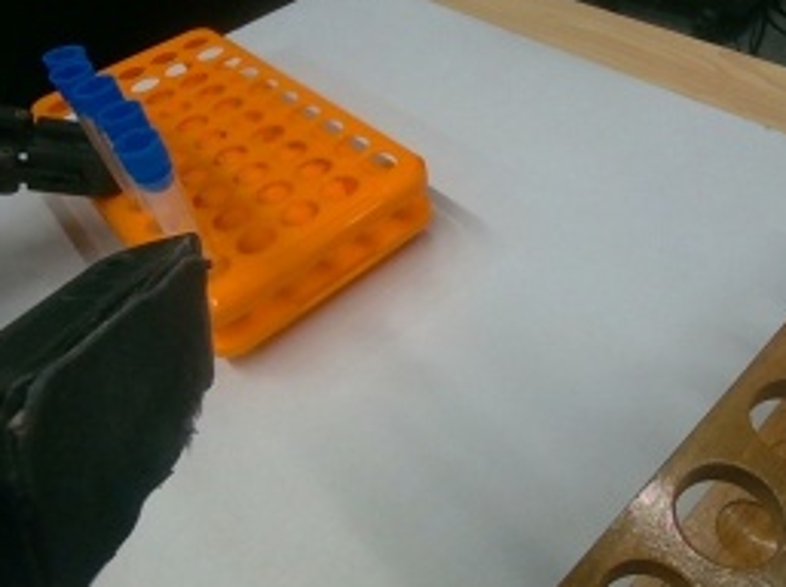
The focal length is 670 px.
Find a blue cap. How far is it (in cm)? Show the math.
Position in the image: (139, 148)
Edges: (129, 129), (158, 187)
Apparent size = sqrt((158 - 129)^2 + (187 - 129)^2) = 65 px
True size ≈ 2.2 cm
Distance = focal length * true size / apparent size = 670 * 2.2 / 65 = 22.7 cm
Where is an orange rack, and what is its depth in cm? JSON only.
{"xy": [304, 188], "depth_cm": 30.9}
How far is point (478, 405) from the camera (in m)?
0.27
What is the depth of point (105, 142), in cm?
25.3
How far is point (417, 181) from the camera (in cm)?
30.8
